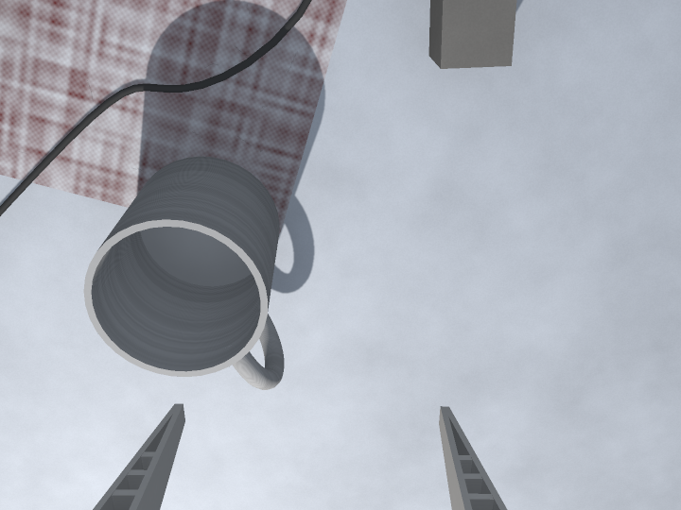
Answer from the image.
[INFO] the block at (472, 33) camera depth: 268 mm.
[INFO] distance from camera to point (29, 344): 370 mm.
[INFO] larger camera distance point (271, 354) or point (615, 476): Point (615, 476).
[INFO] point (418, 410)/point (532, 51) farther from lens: Point (418, 410).
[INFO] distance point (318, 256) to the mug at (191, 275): 69 mm.
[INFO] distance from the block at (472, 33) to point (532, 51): 51 mm.
